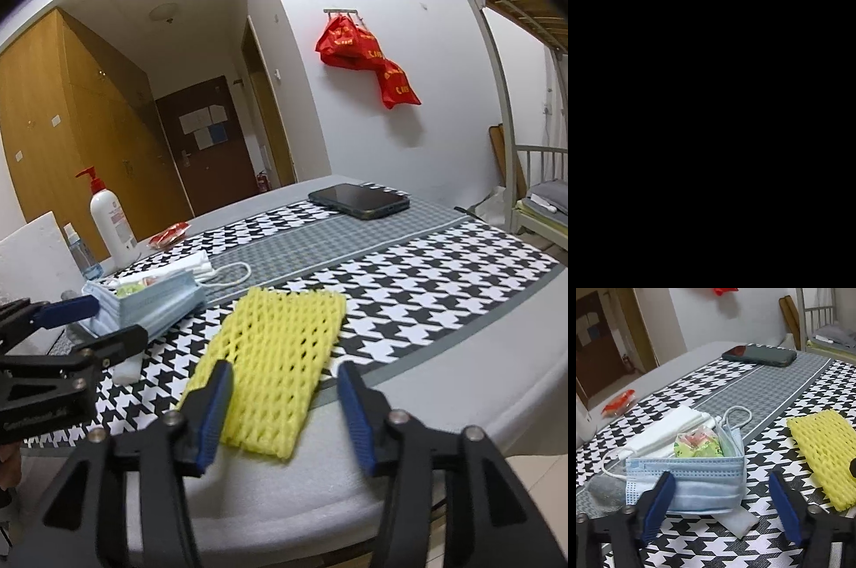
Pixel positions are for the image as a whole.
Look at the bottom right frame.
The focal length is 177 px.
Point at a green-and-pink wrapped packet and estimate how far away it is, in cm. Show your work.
Location: (699, 443)
Endpoints: (674, 441), (718, 440)
Size in the image = √((718 - 674)² + (441 - 440)²) = 44 px
Physical size ≈ 4.1 cm
Depth = focal length × physical size / size in the image = 177 × 4.1 / 44 = 16.5 cm
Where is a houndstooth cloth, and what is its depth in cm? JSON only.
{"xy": [708, 549], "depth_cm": 11.5}
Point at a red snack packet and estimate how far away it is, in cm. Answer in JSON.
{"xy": [619, 404], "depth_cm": 30.5}
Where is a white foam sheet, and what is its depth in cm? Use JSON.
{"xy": [739, 520], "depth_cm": 12.2}
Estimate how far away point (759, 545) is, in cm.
11.0
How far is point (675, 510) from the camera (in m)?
0.113
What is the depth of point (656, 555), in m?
0.115
